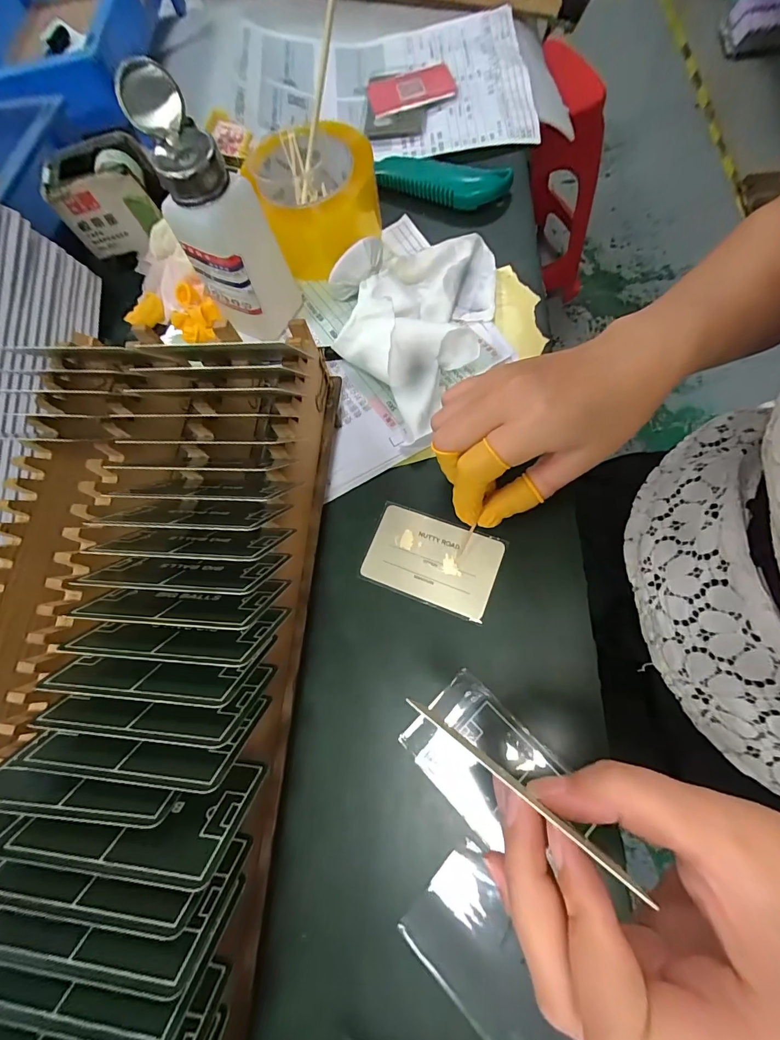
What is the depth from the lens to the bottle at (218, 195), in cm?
28.6
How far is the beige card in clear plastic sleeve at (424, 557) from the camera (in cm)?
27.6
